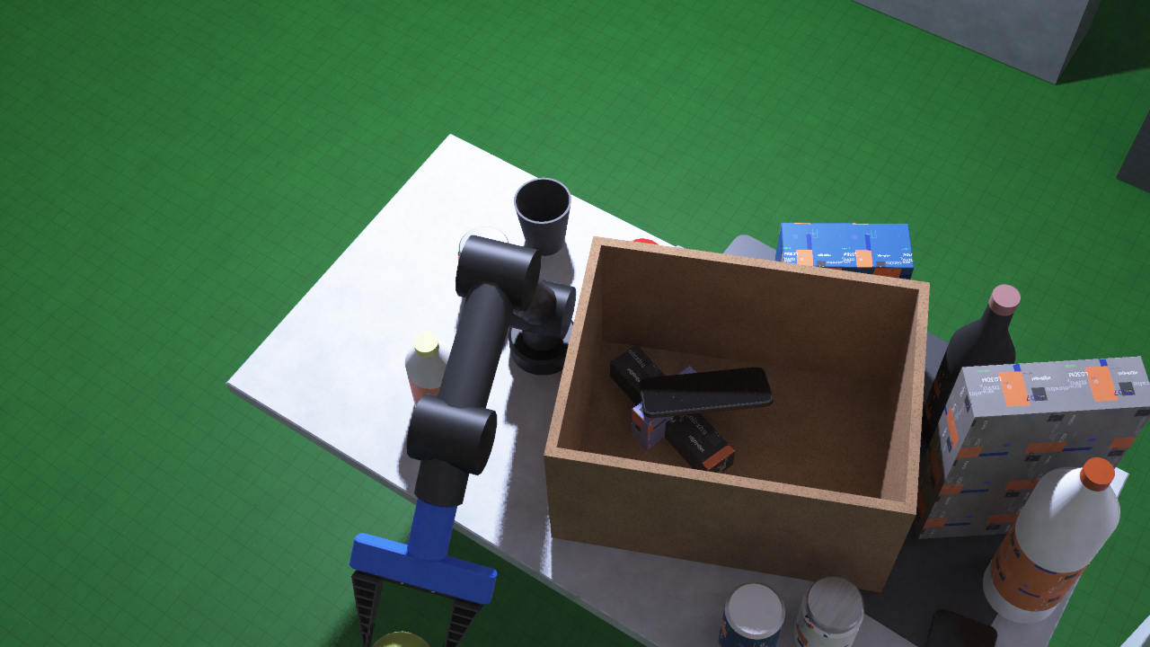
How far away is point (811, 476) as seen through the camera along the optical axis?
1693 millimetres

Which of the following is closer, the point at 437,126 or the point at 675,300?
the point at 675,300

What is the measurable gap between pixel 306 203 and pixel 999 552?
173.4cm

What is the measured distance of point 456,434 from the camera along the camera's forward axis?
1.38 metres

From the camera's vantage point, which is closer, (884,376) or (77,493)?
(884,376)

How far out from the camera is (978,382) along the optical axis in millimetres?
1411

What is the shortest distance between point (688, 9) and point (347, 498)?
1.40m

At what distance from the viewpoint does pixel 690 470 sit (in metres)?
1.46

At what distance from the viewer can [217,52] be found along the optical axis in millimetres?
3073

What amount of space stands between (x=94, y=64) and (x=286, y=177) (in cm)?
57.9

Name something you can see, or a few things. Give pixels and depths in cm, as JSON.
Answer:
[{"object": "jar", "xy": [829, 614], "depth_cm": 149.2}, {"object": "box", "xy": [679, 428], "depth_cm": 169.0}]

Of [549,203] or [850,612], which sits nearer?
[850,612]

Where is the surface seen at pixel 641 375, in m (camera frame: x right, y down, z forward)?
(0.084, 0.066, 1.732)

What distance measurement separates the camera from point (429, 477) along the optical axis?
1.40m

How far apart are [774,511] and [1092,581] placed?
3.681ft

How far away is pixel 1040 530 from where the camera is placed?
4.646 ft

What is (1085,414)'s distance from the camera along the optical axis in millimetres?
1397

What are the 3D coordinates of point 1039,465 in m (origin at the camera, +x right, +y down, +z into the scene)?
(0.511, 0.156, 1.492)
